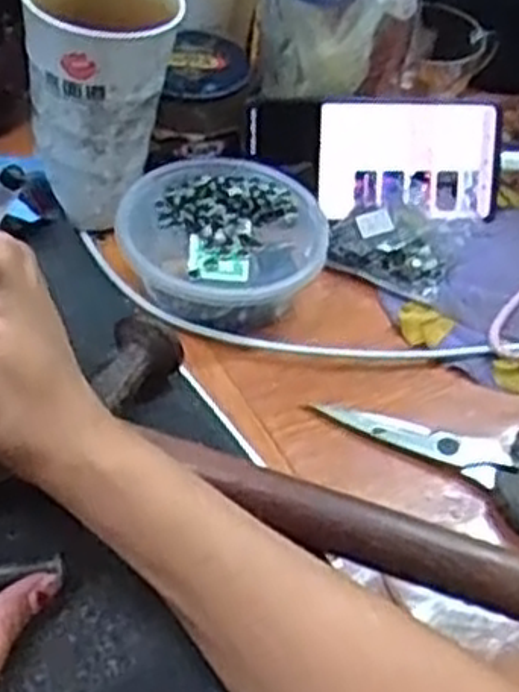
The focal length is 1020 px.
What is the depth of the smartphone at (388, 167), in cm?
62.3
